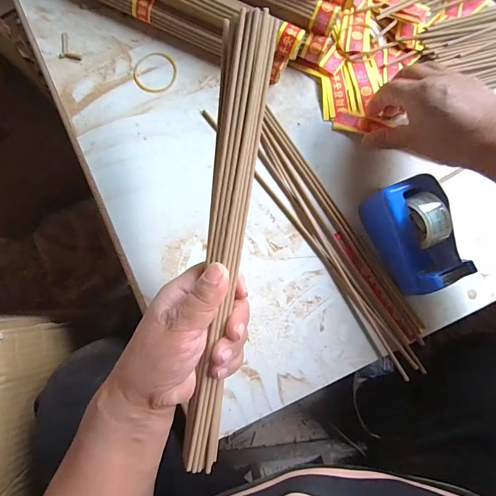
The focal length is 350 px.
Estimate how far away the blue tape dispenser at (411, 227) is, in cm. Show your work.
Edge pixels: (392, 184), (441, 289)
True size: about 10.3 cm
Apparent size = sqrt((441 - 392)^2 + (289 - 184)^2) = 116 px
Depth = focal length * true size / apparent size = 350 * 10.3 / 116 = 31.1 cm
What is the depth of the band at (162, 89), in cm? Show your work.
Edge pixels: (132, 72), (177, 72)
True size: about 4.8 cm
Apparent size = 177 - 132 = 45 px
Depth = focal length * true size / apparent size = 350 * 4.8 / 45 = 37.3 cm
